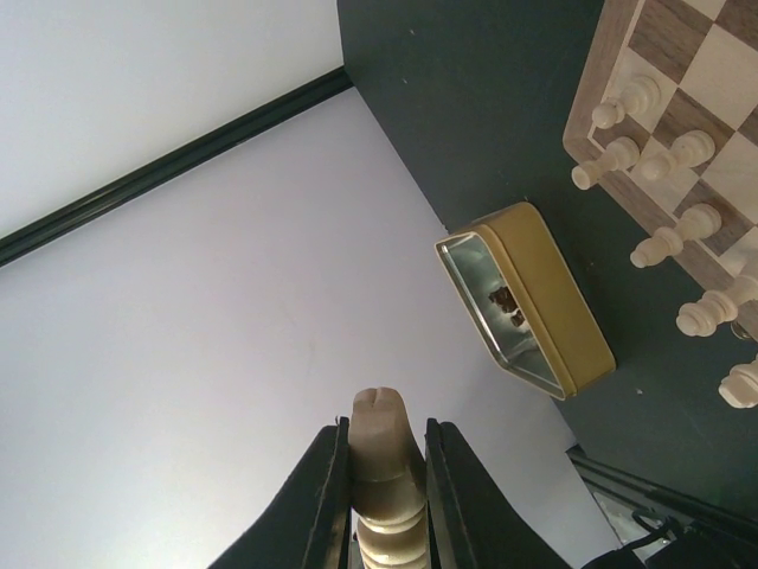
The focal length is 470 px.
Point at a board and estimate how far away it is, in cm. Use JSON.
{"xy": [695, 46], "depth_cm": 18.0}
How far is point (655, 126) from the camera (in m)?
0.217
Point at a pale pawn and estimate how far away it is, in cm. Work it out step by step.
Position in the image: (701, 219)
Opposite edges: (632, 260), (717, 212)
Size in the image = √((717 - 632)² + (260 - 212)²) = 98 px
Physical size ≈ 4.4 cm
Depth = focal length × physical size / size in the image = 470 × 4.4 / 98 = 21.1 cm
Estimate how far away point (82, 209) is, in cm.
76.8
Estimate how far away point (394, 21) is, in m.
0.489
